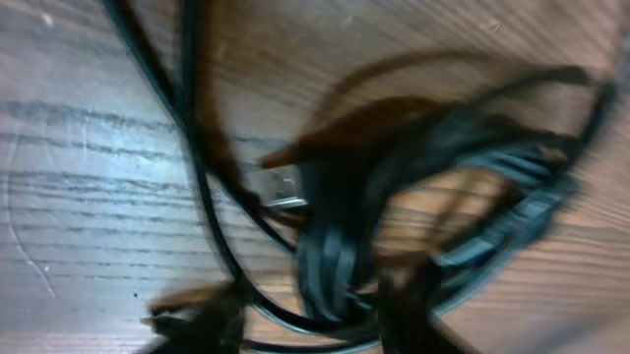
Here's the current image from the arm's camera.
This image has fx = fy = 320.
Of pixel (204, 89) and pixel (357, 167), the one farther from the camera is pixel (357, 167).
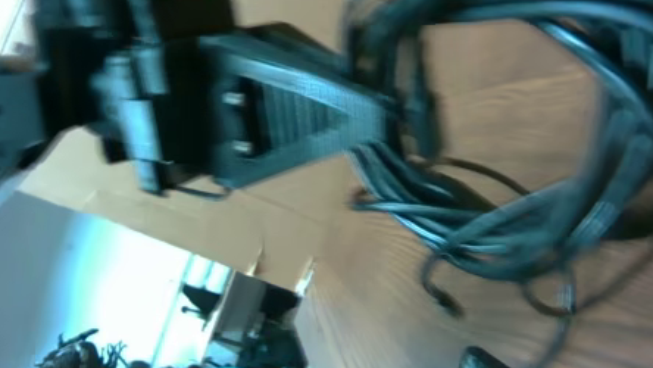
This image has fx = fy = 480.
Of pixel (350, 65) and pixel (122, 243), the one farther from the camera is pixel (122, 243).
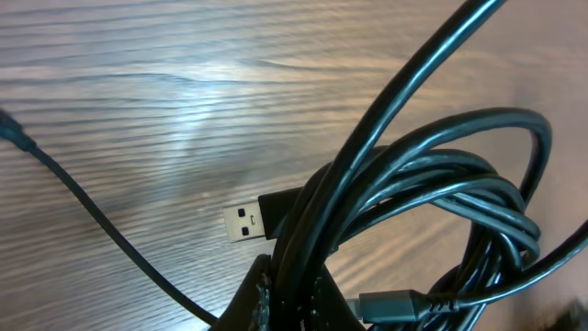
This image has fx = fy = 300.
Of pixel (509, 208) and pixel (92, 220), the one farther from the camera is pixel (92, 220).
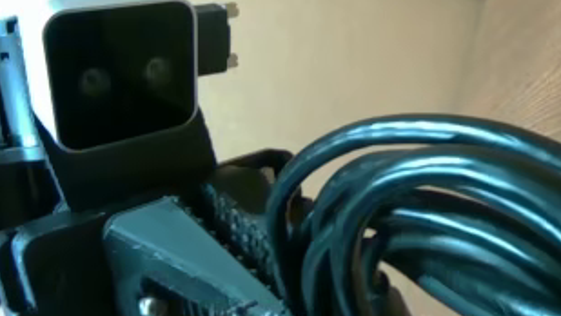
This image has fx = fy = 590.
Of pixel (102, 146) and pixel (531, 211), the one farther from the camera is pixel (102, 146).
